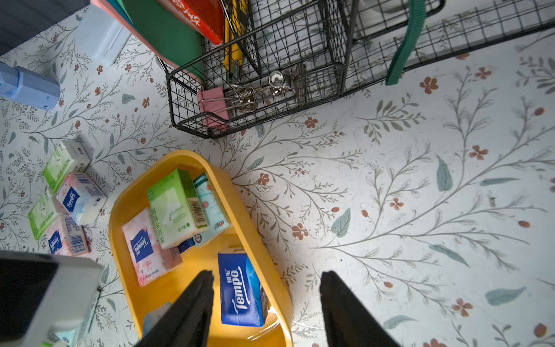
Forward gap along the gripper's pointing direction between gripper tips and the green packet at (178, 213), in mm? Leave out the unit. 117
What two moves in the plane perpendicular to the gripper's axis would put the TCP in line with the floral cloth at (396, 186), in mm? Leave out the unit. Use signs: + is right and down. [+141, +24]
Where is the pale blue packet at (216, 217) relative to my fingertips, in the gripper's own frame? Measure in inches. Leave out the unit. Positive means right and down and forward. [-2.6, +2.8, +5.2]
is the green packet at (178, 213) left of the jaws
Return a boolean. True
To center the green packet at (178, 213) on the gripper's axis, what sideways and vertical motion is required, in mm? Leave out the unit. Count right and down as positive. [-106, +55]
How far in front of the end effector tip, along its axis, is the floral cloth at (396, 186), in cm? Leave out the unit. 12.6
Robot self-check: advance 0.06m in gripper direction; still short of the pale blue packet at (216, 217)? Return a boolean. True
